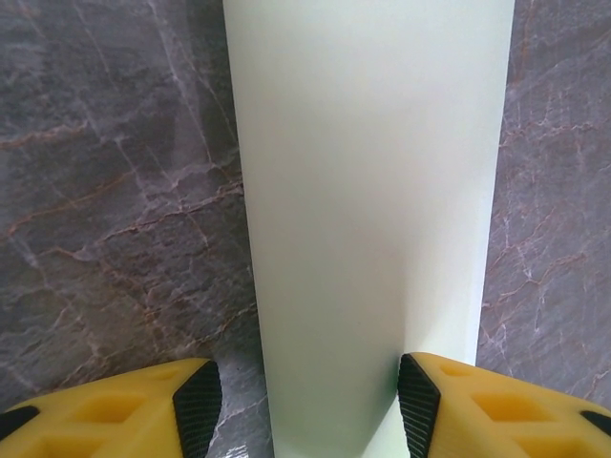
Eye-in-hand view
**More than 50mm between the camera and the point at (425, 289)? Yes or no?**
yes

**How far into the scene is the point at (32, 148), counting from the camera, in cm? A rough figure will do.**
That's 6cm.

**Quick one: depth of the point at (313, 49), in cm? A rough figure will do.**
7cm or so.

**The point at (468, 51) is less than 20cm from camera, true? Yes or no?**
yes

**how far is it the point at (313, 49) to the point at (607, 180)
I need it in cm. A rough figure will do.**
15cm or so.

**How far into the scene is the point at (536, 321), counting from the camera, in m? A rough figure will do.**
About 0.16m from the camera.

